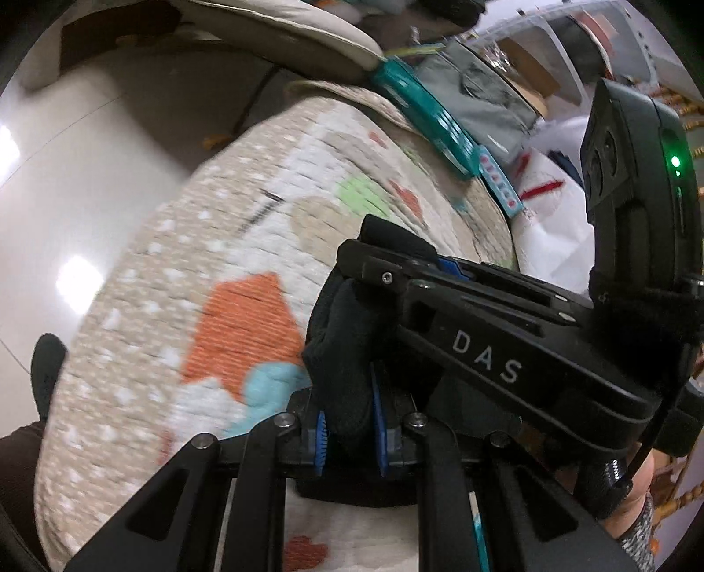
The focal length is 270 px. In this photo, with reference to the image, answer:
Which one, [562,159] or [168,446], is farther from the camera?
[562,159]

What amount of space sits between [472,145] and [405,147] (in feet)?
0.631

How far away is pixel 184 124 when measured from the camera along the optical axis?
1.709 ft

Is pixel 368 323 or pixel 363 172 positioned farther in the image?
pixel 363 172

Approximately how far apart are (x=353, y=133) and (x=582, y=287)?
681 millimetres

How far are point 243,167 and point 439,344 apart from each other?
25.2 cm

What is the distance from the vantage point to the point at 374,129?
0.418 meters

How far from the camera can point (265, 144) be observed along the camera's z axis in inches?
10.45

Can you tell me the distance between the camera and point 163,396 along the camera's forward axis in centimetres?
12.6

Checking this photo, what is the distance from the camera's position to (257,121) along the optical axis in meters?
0.580

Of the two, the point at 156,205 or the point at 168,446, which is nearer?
the point at 168,446

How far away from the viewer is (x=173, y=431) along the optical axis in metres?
0.120

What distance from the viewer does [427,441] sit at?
6.7 centimetres

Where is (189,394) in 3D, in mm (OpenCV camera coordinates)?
(-98, 60, 136)

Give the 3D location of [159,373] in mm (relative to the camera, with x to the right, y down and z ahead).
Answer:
(-118, 47, 131)

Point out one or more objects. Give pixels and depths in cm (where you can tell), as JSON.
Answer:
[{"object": "quilted mat", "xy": [247, 229], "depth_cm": 20.5}, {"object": "shoe", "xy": [46, 370]}, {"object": "black pants", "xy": [348, 352], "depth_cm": 11.8}]

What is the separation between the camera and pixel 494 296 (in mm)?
93

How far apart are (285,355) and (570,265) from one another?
0.722 meters
